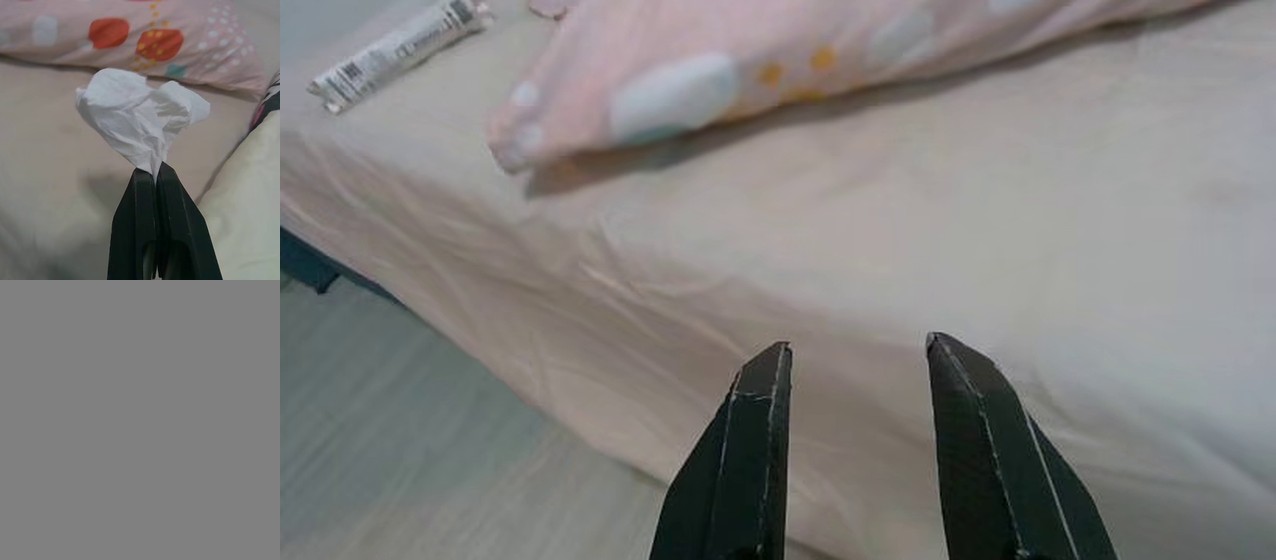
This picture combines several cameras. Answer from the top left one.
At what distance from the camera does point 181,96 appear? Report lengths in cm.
10.3

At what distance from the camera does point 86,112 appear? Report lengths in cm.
10.0

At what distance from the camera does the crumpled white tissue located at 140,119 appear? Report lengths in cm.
9.9

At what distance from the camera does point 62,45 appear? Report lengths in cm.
34.4

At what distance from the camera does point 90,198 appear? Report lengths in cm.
26.0

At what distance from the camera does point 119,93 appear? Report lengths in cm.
10.1

